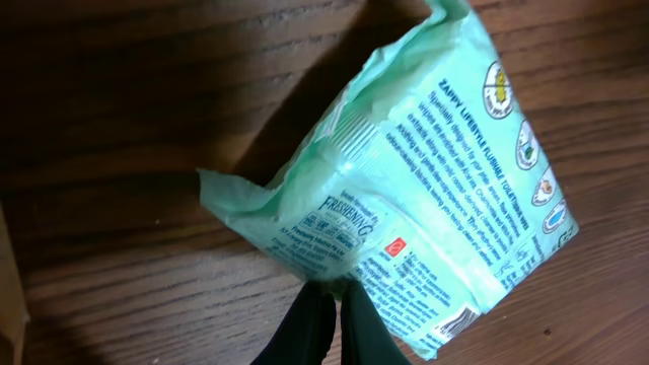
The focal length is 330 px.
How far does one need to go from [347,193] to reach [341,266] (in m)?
0.02

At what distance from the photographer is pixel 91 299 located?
3.52 inches

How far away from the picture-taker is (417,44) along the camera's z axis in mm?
72

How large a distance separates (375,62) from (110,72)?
0.06m

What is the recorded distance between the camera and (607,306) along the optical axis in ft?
0.68

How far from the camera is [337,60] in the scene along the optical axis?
8.8 cm

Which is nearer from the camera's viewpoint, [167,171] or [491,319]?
[167,171]

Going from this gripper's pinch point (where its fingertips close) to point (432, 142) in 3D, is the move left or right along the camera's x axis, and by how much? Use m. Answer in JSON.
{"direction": "right", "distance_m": 0.025}

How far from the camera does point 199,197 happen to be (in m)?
0.09

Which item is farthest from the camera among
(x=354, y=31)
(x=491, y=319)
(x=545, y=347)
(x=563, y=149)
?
(x=545, y=347)

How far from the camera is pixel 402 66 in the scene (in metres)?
0.07

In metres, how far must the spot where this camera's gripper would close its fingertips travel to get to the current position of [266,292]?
0.02

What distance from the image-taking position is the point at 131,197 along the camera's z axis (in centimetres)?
8.3

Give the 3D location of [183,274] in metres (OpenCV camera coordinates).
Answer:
(-0.042, 0.027, 0.096)

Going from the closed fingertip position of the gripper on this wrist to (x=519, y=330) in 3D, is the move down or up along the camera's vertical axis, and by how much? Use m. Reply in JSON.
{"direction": "down", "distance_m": 0.048}

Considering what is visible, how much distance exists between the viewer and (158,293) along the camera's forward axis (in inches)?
3.77

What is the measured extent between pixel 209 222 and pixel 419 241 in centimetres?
5.8

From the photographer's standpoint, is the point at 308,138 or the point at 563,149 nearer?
the point at 308,138

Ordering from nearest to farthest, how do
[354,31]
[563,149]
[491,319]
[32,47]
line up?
[32,47]
[354,31]
[563,149]
[491,319]

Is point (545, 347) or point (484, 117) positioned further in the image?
point (545, 347)

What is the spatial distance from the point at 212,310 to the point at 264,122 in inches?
2.47

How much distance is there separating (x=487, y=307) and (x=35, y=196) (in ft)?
0.42

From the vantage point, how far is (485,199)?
0.292ft

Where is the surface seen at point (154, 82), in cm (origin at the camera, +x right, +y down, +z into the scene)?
(-4.0, -2.3, 7.6)

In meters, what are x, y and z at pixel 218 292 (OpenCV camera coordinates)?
(-0.034, 0.034, 0.103)

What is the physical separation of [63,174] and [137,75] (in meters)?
0.03

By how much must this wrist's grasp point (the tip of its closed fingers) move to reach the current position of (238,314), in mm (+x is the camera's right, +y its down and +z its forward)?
(-28, 10, 14)
